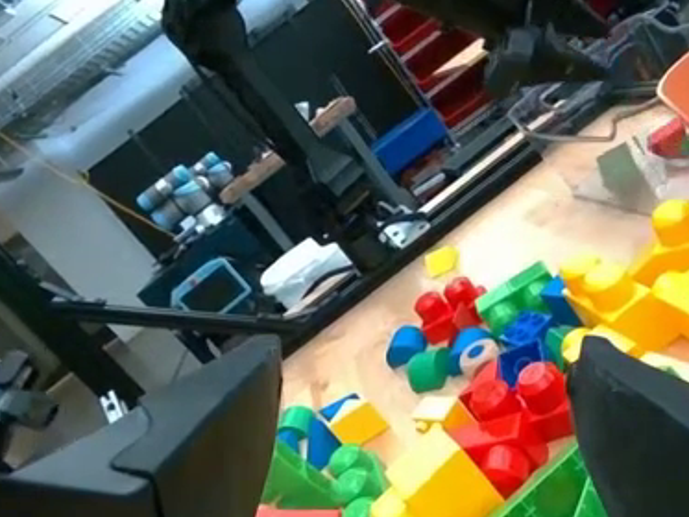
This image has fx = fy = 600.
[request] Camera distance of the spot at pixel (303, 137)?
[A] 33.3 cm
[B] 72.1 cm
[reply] [B]
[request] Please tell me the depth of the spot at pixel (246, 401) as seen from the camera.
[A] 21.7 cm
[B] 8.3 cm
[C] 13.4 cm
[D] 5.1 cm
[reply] [B]
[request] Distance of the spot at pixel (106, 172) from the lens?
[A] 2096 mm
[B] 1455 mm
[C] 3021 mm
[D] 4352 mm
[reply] [D]
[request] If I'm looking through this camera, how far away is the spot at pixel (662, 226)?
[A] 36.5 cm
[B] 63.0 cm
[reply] [A]
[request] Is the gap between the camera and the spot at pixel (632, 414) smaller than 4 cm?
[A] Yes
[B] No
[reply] [B]
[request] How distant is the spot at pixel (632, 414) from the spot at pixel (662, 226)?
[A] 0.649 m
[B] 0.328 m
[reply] [B]
